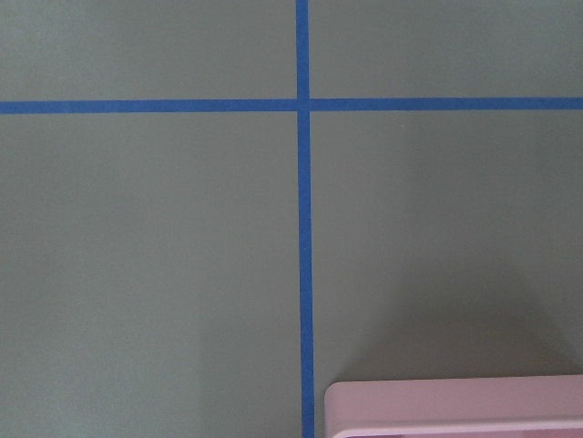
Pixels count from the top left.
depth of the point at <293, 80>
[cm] 34.0
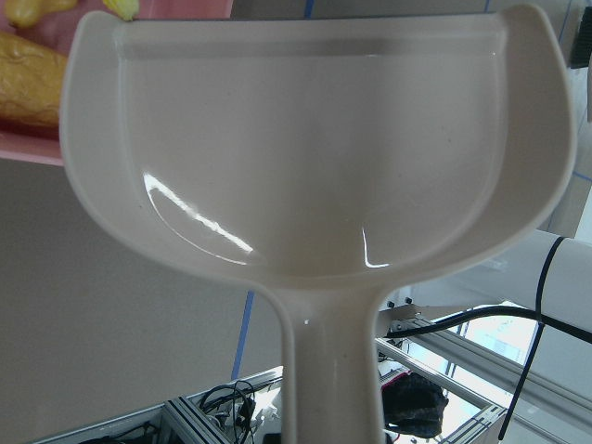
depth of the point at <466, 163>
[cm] 20.8
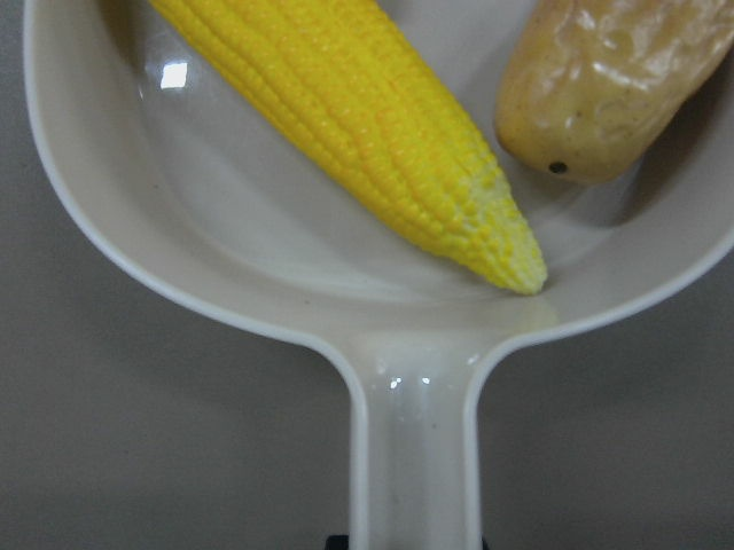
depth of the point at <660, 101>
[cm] 15.1
